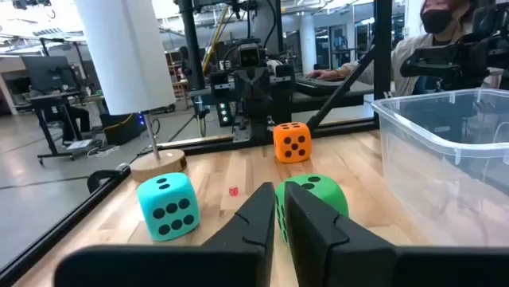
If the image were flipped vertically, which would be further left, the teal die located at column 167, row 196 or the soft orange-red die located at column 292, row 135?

the teal die

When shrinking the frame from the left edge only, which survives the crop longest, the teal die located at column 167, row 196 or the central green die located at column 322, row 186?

the central green die

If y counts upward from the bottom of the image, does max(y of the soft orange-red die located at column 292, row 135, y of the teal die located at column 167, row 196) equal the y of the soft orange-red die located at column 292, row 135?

yes

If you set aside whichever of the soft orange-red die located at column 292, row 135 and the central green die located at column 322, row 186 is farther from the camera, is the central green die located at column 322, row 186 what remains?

yes

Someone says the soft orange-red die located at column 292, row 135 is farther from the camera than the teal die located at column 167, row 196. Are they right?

yes

